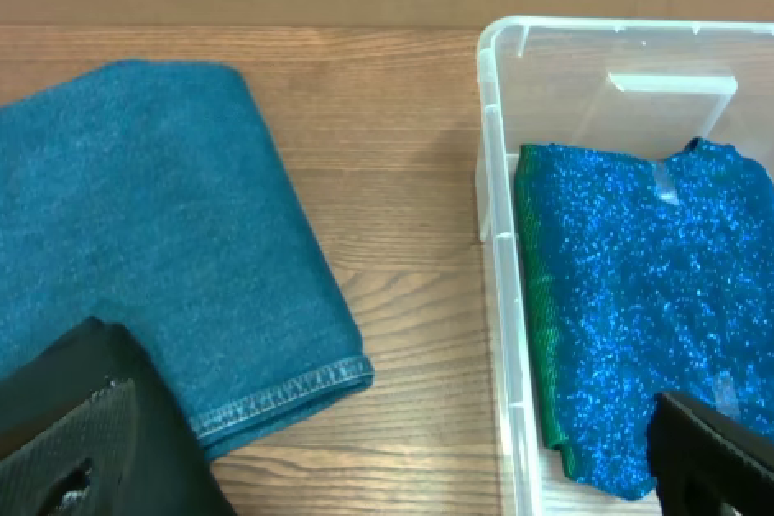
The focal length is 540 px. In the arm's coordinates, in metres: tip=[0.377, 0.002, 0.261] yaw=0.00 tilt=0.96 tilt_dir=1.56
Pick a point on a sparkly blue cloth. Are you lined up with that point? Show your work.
Sparkly blue cloth: pixel (684, 303)
Where the gripper would land if it went straight down: (376, 486)
Gap right in the picture ≈ 0.198 m
Gap up in the picture ≈ 0.107 m
Picture right, in the arm's axes = (cos(yaw), sin(yaw)) = (cos(0.00), sin(0.00)) = (1.000, 0.000)
Picture up, in the arm's axes = (-sin(yaw), cos(yaw)) = (0.000, 1.000)
Move = gap right × picture right + gap up × picture up = 0.198 × (1.000, 0.000) + 0.107 × (0.000, 1.000) = (0.198, 0.107) m
Goal = tip + move = (0.377, 0.002) + (0.198, 0.107) = (0.575, 0.109) m
Length of the move = √(0.198² + 0.107²) = 0.225 m
Lined up (within 0.02 m)? 0.225 ≥ 0.02, so no
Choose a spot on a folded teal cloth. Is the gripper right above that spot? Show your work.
Folded teal cloth: pixel (125, 221)
Where the gripper would land if it went straight down: (376, 486)
Gap right in the picture ≈ -0.171 m
Gap up in the picture ≈ 0.154 m
Picture right, in the arm's axes = (cos(yaw), sin(yaw)) = (cos(0.00), sin(0.00)) = (1.000, 0.000)
Picture up, in the arm's axes = (-sin(yaw), cos(yaw)) = (0.000, 1.000)
Move = gap right × picture right + gap up × picture up = -0.171 × (1.000, 0.000) + 0.154 × (0.000, 1.000) = (-0.171, 0.154) m
Goal = tip + move = (0.377, 0.002) + (-0.171, 0.154) = (0.206, 0.156) m
Length of the move = √((-0.171)² + 0.154²) = 0.230 m
Lined up (within 0.02 m)? 0.230 ≥ 0.02, so no
